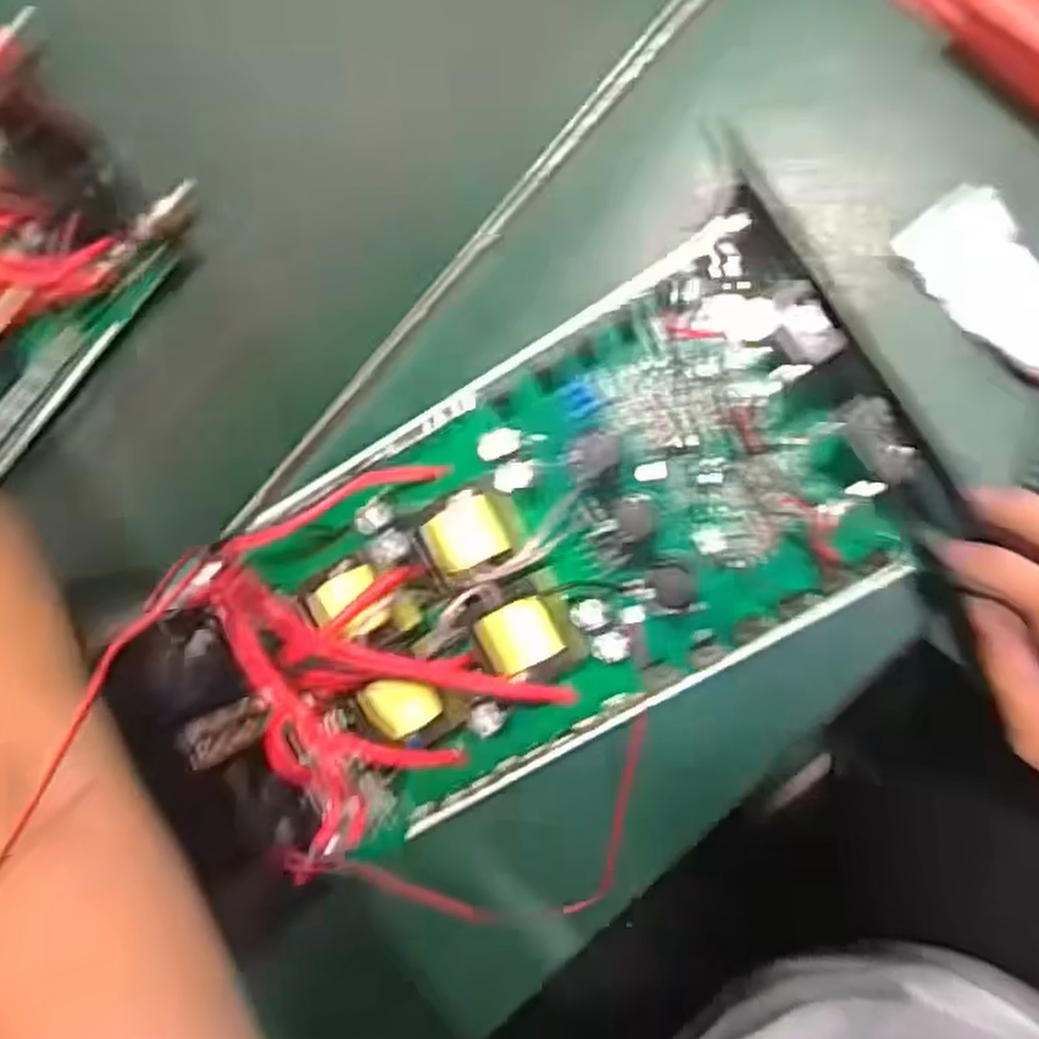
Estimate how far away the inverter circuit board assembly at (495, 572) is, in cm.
39.7
